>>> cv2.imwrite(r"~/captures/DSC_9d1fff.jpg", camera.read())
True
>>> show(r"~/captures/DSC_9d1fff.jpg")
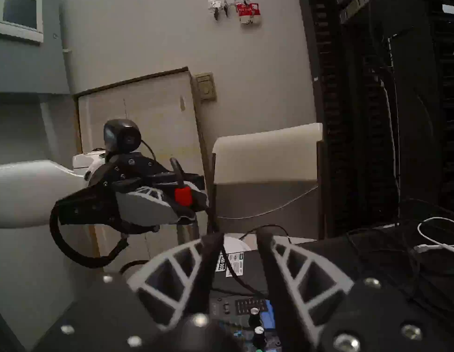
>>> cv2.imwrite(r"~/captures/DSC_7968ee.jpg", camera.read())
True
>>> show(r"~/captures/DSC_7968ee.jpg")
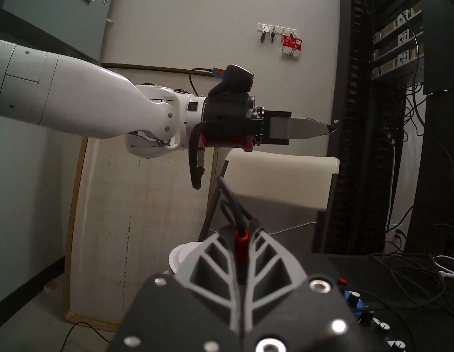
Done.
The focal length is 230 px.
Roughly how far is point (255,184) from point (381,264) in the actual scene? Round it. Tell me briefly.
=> Point (255,184) and point (381,264) are 24 in apart.
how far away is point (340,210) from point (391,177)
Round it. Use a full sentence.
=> The segment joining point (391,177) and point (340,210) has a length of 13 in.
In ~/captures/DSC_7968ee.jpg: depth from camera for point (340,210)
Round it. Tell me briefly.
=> Point (340,210) sits 42 in from the camera.
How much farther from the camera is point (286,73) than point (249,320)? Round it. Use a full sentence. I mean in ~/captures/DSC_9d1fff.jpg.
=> The depth offset of point (286,73) relative to point (249,320) is 33 in.
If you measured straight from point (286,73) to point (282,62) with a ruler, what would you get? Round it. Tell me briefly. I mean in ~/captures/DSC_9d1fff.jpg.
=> distance from point (286,73) to point (282,62) is roughly 2 in
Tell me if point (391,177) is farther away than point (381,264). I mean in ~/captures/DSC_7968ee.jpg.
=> yes
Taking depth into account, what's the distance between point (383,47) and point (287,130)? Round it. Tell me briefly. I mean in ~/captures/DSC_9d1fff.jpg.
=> Straight-line distance, point (383,47) to point (287,130): 26 in.
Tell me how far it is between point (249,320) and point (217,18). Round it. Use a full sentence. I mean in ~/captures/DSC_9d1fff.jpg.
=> A string stretched from point (249,320) to point (217,18) would measure 48 in.
